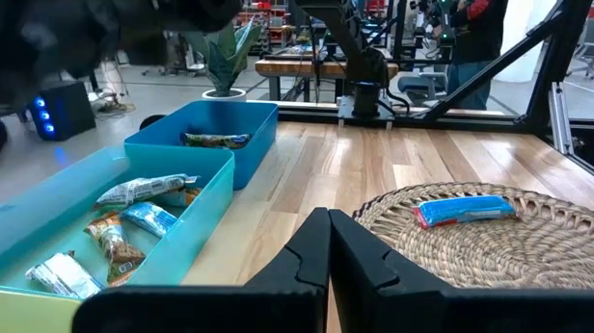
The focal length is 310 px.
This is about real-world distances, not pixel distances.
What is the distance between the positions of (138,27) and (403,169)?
430 millimetres

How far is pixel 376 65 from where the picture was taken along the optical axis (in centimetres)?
67.7

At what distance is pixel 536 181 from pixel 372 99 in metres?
0.361

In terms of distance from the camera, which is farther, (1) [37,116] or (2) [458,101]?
(1) [37,116]

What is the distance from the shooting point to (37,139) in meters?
3.166

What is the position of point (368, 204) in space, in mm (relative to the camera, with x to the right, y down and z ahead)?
(96, 51, 412)

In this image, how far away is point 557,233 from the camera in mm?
349

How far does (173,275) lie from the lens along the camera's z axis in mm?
285

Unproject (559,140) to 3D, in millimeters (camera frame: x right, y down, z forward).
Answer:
(508, -50, 585)

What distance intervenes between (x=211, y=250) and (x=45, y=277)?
144 mm

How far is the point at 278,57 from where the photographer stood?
2008mm

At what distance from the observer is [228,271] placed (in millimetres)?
309

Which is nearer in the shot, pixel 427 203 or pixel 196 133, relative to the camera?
pixel 427 203

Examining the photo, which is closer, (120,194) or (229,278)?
(229,278)

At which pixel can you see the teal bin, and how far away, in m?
(210, 189), 0.351 m

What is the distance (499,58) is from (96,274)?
0.796 metres

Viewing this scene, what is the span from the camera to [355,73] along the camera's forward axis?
67.5 cm

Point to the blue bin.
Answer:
(255, 125)

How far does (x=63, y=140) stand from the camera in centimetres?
310.7
